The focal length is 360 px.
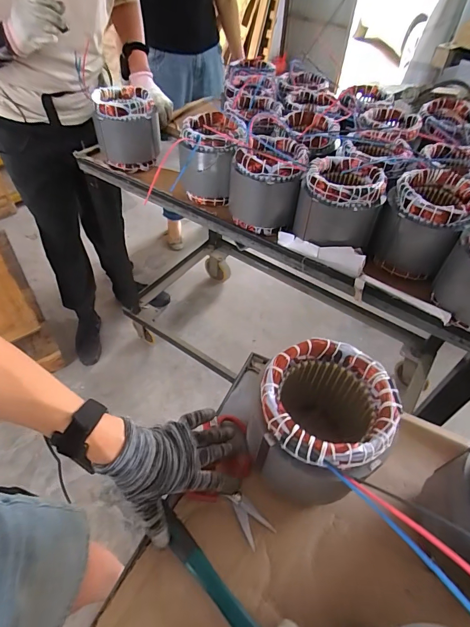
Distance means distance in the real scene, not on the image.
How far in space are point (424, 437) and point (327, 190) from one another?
42.2 centimetres

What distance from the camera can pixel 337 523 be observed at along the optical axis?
43.1 cm

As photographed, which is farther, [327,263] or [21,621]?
[327,263]

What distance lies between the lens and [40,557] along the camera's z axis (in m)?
0.44

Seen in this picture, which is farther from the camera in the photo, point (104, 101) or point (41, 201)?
point (41, 201)

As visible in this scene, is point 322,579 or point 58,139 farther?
point 58,139

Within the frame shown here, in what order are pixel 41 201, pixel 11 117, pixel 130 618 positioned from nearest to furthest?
pixel 130 618
pixel 11 117
pixel 41 201

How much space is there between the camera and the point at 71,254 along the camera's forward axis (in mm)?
1292

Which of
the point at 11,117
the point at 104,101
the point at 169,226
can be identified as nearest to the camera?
the point at 104,101

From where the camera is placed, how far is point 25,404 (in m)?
0.33

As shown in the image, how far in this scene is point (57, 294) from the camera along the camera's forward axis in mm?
1708

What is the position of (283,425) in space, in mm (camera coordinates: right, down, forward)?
(48, 110, 350)

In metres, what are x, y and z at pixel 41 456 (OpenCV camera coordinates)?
(-0.674, 0.497, 1.252)

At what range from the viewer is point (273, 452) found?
458mm

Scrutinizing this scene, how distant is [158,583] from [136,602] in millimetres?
27

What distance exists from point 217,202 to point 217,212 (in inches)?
1.27

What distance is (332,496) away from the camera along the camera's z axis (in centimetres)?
42.4

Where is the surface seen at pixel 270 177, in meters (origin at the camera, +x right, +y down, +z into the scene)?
(0.067, -0.260, 0.685)

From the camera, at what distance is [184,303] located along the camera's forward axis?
1.70 m

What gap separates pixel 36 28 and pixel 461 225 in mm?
880

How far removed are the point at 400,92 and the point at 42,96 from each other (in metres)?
1.78

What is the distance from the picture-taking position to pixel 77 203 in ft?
3.92

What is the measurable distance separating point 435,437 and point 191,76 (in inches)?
62.29
